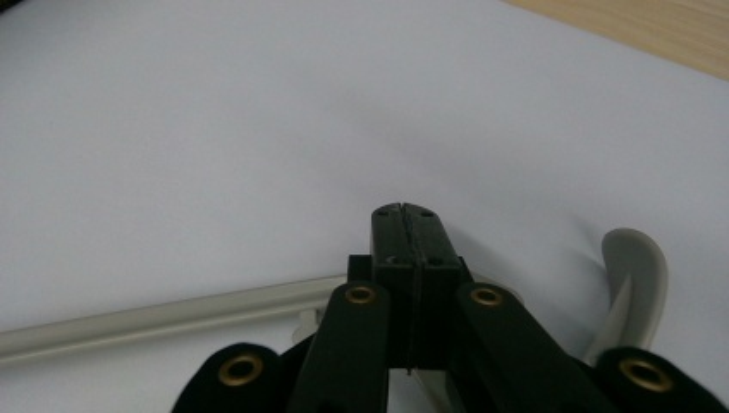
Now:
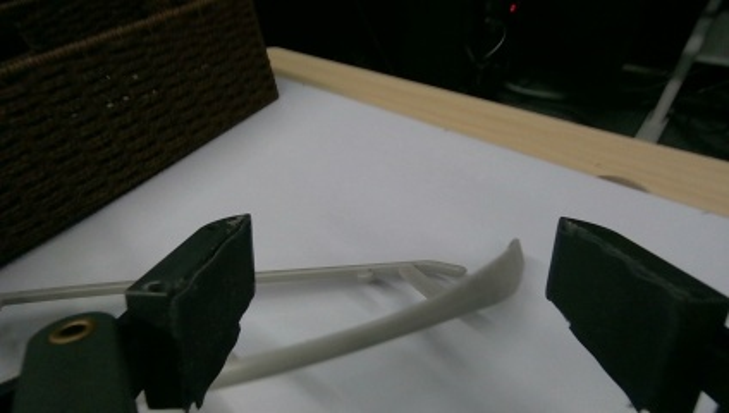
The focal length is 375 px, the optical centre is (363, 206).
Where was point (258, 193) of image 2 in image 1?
[118, 123]
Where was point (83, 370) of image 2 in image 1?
on the gripper
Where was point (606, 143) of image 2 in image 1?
out of view
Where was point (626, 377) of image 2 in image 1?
on the gripper
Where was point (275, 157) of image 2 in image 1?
[157, 46]
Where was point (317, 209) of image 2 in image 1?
[229, 161]
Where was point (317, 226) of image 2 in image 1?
[228, 201]
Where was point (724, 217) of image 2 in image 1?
out of view
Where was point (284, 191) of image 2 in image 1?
[168, 120]
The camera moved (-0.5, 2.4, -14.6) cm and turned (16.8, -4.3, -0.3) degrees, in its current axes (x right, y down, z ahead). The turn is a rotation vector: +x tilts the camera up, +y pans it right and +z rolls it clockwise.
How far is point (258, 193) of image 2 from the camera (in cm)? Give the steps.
In image 1: (118, 123)
Lens distortion: small
Corrected for the turn = (118, 123) rotated by (-16.8, 4.3, 0.3) degrees = (161, 234)
Disparity in x = 161 − 258 = -97 px
Pixels from centre = 161 − 363 = -202 px
Depth = (focal length × move right − pixels from centre × move ahead) ÷ disparity = (375 × (-0.5) − (-202) × (-14.6)) ÷ (-97) = (-187.5 − 2949.2) ÷ (-97) = -3136.7 ÷ (-97) = 32.3 cm
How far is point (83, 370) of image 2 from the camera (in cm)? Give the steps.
In image 1: it moves with the camera, so can't triangulate
Depth by eye ≈ 5.1 cm
